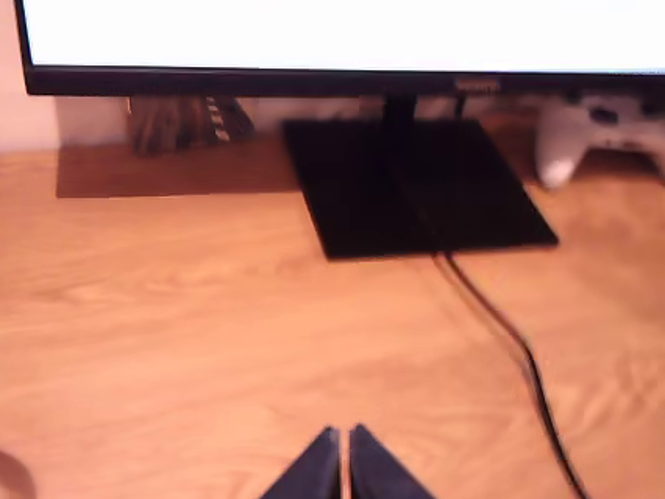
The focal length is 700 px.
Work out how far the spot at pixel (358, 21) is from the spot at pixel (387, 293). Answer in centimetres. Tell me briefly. It comes to 17.4 cm.
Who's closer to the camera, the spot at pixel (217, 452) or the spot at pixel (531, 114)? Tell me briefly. Pretty sure it's the spot at pixel (217, 452).
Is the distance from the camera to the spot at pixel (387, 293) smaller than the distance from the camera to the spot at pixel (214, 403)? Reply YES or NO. NO
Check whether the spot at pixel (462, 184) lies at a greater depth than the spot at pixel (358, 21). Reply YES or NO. YES
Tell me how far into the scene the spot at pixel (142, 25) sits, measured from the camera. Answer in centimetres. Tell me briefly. It's about 39.7 cm away.
